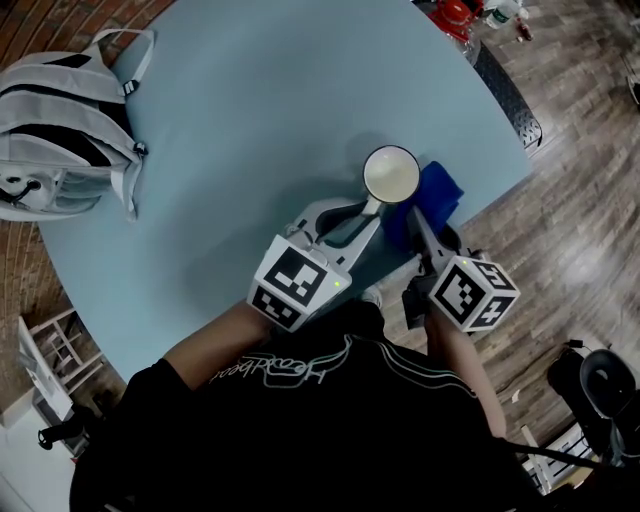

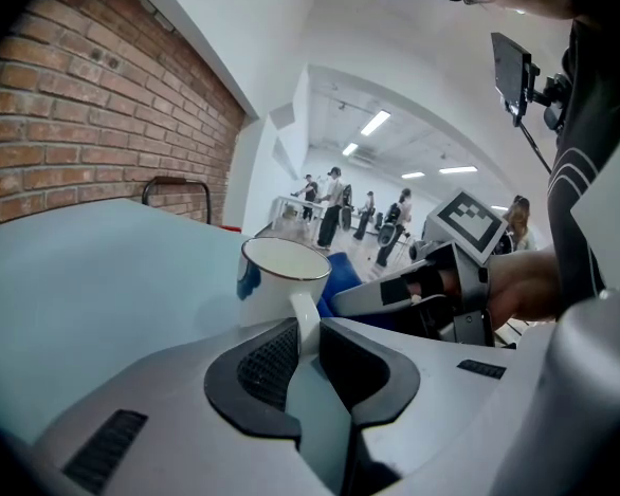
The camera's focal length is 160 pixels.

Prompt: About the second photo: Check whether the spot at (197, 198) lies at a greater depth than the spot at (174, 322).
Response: Yes

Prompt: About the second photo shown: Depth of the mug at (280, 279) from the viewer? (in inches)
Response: 4.3 inches or so.

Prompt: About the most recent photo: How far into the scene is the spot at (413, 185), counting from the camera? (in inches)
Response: 191.4 inches from the camera.

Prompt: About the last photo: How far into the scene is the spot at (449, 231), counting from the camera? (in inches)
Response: Maybe 4.3 inches.

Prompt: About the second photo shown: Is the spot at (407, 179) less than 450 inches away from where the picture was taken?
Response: Yes

